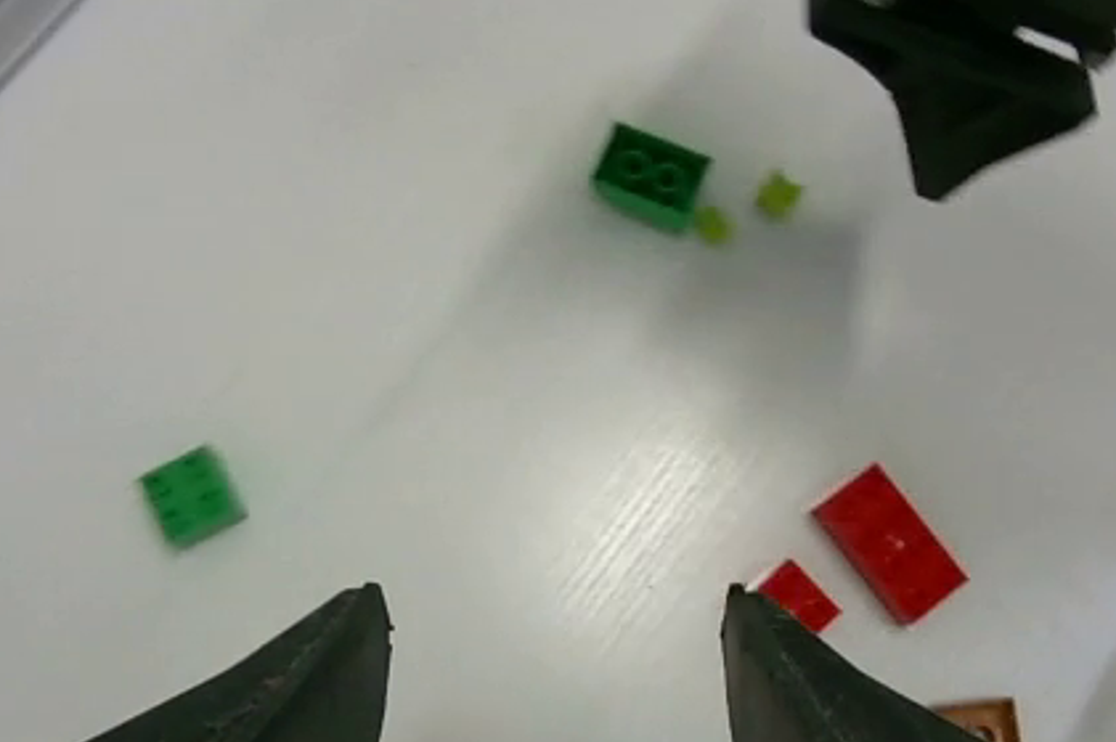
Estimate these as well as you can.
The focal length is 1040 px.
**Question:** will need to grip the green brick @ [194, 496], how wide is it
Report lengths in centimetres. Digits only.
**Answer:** 3.5

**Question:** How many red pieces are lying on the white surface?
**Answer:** There are two red pieces.

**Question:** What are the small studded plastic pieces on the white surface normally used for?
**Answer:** Building toy models

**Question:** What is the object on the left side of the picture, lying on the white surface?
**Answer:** A green toy brick

